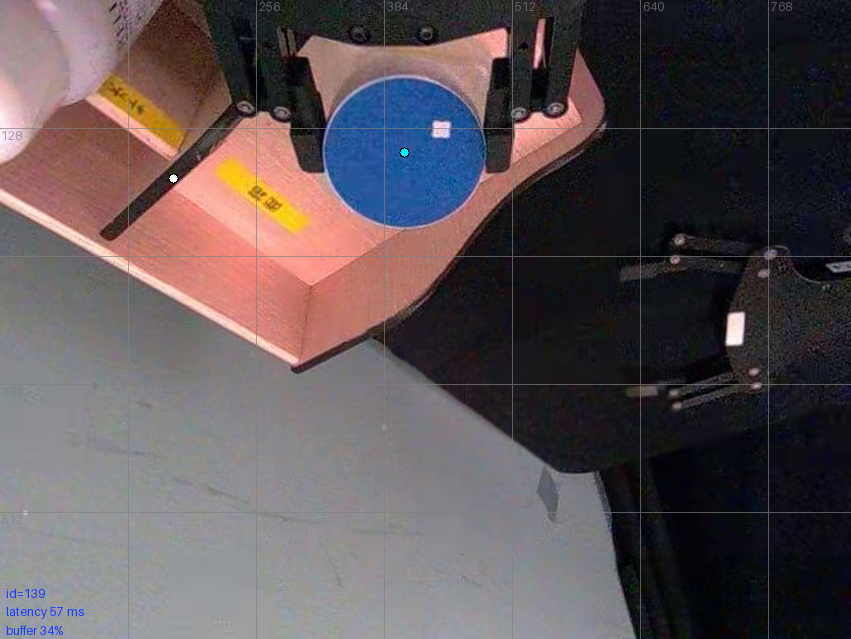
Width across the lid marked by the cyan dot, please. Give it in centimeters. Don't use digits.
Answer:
four centimetres
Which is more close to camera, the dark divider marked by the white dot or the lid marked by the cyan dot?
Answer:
the lid
